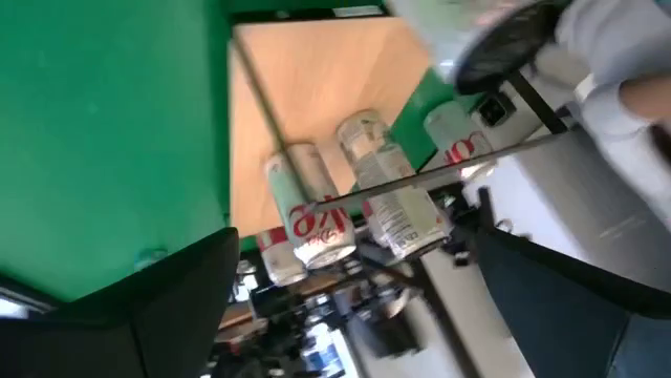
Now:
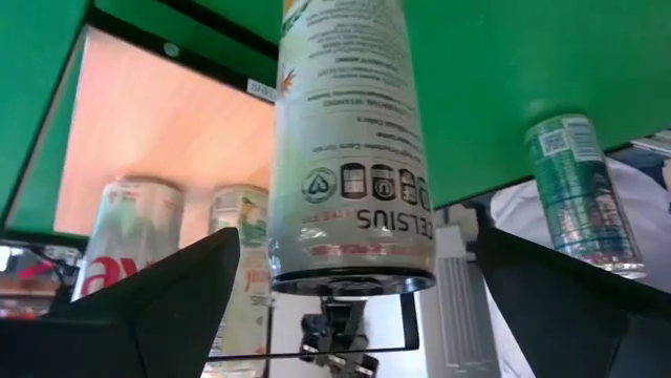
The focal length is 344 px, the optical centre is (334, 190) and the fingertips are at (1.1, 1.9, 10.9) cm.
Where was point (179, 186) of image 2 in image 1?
[309, 141]
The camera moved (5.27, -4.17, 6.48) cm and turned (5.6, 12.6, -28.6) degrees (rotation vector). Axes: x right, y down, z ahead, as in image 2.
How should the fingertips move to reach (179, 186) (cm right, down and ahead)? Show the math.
Match in image 1: (309, 141)
Lens distortion: small
Corrected for the turn = (309, 141) rotated by (-5.6, -12.6, 28.6) degrees = (254, 148)
Shift in x = 254 − 179 = 75 px
Pixels from centre = 254 − 334 = -80 px
Depth = (focal length × move right − pixels from centre × move ahead) / shift = (344 × 5.27 − (-80) × 6.48) / 75 = (1812.88 − (-518.4)) / 75 = 2331.28 / 75 = 31.1 cm
Right of the camera = (x − centre x) × depth / focal length = (179 − 334) × 31.1 / 344 = -14.0 cm
Down from the camera = (y − centre y) × depth / focal length = (186 − 190) × 31.1 / 344 = -0.4 cm
Offset = (right, down, depth) − fingertips = (-14.0, -0.4, 31.1) − (1.1, 1.9, 10.9) = (-15.1, -2.3, 20.2) cm
Between the fingers? no
